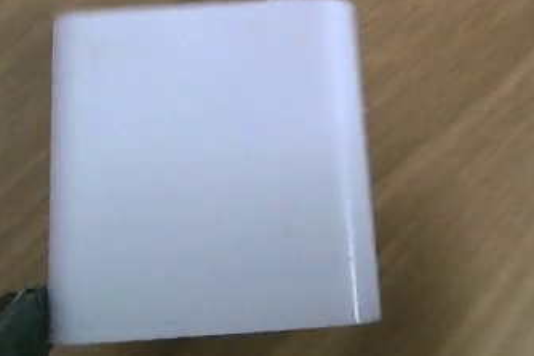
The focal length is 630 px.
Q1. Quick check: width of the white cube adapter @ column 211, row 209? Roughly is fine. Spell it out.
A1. five centimetres

